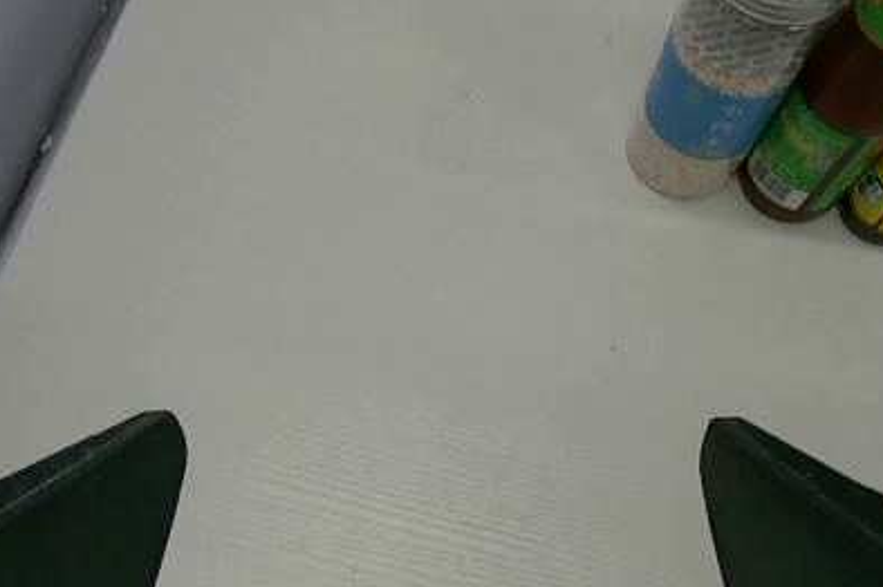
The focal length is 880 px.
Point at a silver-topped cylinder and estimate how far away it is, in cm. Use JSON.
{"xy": [736, 48], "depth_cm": 33.5}
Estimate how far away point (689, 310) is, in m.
0.418
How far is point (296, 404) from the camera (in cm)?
39.1
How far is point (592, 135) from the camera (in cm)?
45.0
